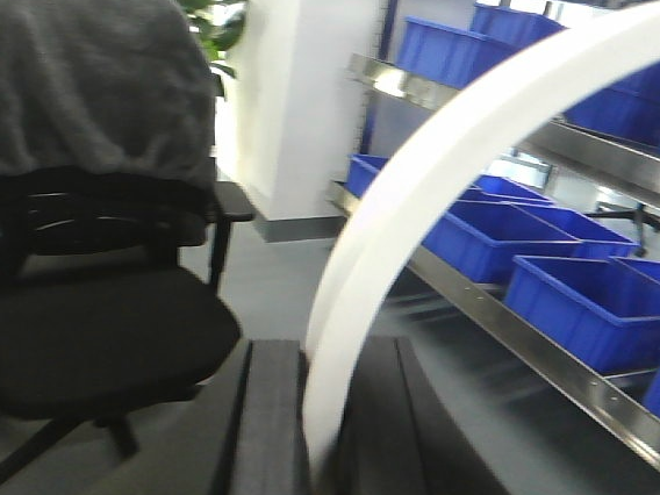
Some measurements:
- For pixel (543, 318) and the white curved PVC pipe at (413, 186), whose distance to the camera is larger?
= pixel (543, 318)
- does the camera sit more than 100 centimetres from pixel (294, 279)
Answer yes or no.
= yes
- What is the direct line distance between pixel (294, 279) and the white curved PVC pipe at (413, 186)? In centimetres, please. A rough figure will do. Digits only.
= 218
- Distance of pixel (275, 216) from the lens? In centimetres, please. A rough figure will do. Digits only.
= 242
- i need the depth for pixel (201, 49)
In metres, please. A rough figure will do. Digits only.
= 1.37
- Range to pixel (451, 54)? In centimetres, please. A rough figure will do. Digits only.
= 171
